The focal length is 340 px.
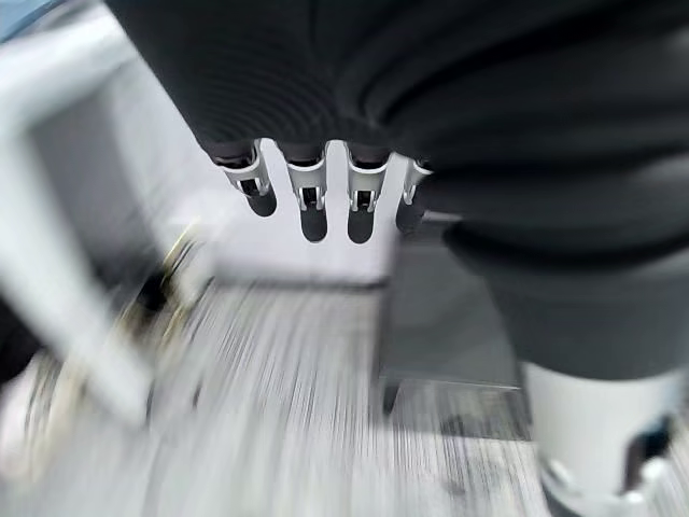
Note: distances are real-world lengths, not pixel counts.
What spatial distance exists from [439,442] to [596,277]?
816 mm

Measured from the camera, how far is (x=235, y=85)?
0.203ft

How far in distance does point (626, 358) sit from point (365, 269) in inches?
37.59

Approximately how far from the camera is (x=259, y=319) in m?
1.043

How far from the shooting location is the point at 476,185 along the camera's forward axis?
62 mm

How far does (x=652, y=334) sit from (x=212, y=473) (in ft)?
2.780

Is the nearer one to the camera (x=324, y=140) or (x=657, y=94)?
(x=657, y=94)

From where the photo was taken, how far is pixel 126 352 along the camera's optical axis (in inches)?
34.19

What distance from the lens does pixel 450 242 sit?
0.092m

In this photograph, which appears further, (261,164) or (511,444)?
(511,444)

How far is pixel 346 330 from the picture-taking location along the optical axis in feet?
3.290

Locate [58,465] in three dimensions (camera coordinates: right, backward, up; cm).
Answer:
(-64.5, -72.3, -41.2)

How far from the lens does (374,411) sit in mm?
819

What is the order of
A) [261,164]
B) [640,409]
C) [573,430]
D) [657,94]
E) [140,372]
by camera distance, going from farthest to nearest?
[140,372], [261,164], [573,430], [640,409], [657,94]

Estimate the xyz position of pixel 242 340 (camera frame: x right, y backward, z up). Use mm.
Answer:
(-318, -973, -183)

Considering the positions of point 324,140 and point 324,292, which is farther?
point 324,292

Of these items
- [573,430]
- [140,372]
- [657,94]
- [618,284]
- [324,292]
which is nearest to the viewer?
[657,94]

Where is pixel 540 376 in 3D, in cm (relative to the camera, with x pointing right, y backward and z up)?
(5.5, -9.6, -2.8)

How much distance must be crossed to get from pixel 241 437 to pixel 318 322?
1.231ft

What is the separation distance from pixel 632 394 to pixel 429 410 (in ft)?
2.643

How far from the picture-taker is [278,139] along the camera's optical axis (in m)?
0.077

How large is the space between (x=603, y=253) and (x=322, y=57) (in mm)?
60

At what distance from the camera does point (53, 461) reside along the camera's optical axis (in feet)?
2.395
